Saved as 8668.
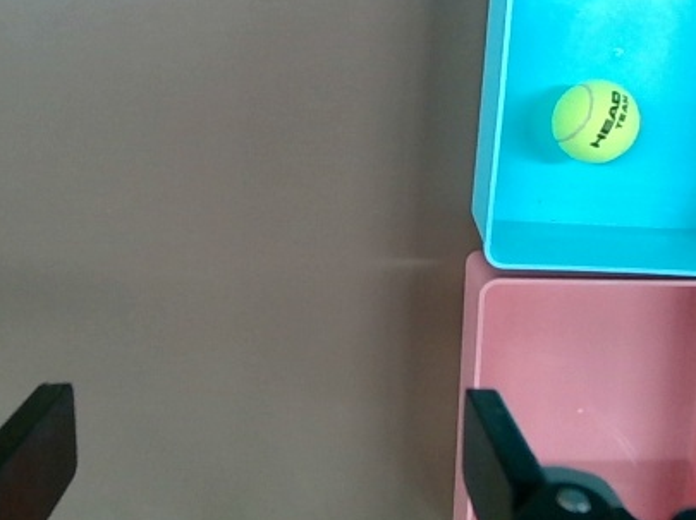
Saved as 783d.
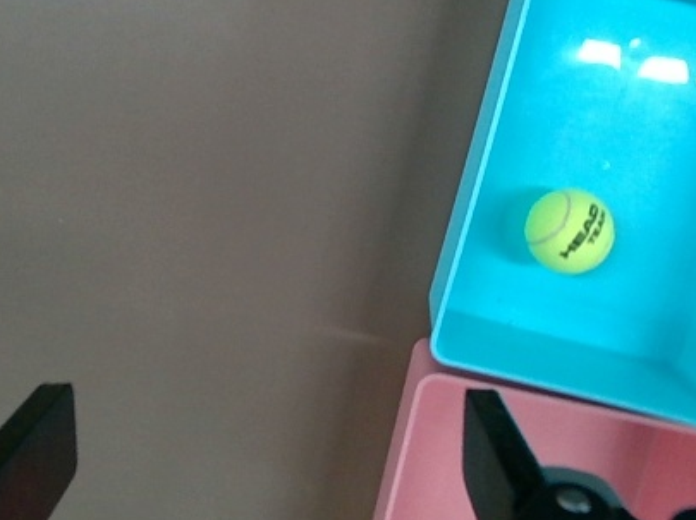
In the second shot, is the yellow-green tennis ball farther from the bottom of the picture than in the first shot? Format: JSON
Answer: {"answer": "no"}
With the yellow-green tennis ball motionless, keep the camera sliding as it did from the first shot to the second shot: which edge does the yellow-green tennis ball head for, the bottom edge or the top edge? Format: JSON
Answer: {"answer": "the bottom edge"}
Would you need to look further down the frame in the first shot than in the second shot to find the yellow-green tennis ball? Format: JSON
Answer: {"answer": "no"}
